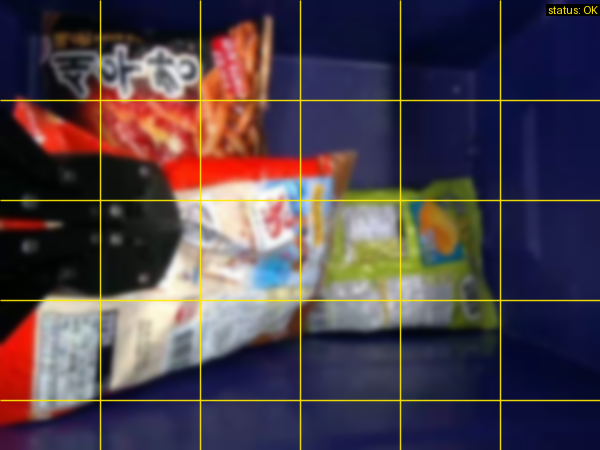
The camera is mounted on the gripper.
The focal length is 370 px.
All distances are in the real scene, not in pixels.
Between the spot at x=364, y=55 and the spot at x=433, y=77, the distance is 6.5 cm.
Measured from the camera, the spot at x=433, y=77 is 31.9 cm away.
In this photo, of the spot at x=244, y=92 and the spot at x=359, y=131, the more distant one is the spot at x=359, y=131.
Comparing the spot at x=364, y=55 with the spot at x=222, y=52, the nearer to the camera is the spot at x=222, y=52.
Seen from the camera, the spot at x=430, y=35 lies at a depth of 27.7 cm.
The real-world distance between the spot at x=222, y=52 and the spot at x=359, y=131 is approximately 12.4 cm.
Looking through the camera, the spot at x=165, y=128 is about 23.1 cm away.
